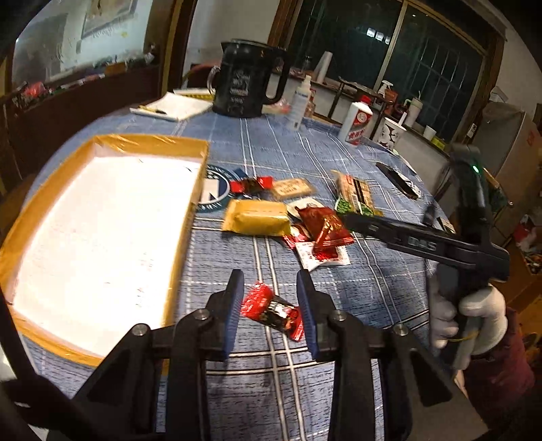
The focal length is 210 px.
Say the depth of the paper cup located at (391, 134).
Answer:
59.9 centimetres
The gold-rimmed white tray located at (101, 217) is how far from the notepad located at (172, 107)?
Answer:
45.0 centimetres
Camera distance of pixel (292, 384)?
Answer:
13.5 centimetres
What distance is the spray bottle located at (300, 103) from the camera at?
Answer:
50.1 centimetres
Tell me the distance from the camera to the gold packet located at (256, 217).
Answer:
22.6 centimetres
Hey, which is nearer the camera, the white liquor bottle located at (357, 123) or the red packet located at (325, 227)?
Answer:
the red packet
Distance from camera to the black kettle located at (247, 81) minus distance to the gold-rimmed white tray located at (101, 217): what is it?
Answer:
26.9 centimetres
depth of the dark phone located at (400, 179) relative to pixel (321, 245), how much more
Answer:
30.2 centimetres
